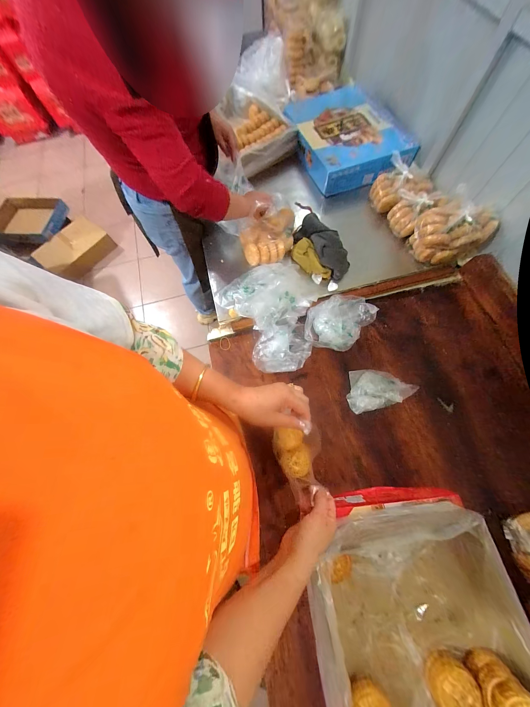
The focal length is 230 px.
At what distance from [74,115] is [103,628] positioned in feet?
2.710

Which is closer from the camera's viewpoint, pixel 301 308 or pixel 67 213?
pixel 301 308

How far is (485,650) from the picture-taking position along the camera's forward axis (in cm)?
39.8

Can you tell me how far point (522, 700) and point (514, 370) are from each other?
0.607 m

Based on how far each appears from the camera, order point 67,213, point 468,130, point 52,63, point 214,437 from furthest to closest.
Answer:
point 67,213 > point 468,130 > point 52,63 > point 214,437

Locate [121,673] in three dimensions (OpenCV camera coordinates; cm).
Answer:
(-7.1, 15.9, 11.5)

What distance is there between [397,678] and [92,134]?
1241mm

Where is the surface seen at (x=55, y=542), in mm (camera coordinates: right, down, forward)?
(-107, 97, 119)

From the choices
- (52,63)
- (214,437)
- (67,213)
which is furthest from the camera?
(67,213)

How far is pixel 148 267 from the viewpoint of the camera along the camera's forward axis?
6.050 ft

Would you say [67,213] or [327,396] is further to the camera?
[67,213]

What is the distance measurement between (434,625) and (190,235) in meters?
1.141

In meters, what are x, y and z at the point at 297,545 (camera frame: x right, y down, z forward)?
(0.046, 0.273, 0.331)

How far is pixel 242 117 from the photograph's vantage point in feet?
3.417

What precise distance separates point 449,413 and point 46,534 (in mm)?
773

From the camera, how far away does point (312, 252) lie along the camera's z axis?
0.719 meters

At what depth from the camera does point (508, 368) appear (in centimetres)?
61.9

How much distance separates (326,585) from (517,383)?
66.4cm

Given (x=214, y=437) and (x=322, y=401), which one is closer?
(x=214, y=437)

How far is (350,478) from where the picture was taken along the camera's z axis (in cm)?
58.7

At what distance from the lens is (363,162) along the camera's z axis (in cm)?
77.6

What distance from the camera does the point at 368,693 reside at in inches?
14.61

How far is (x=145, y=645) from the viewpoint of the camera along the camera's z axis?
5.05 inches
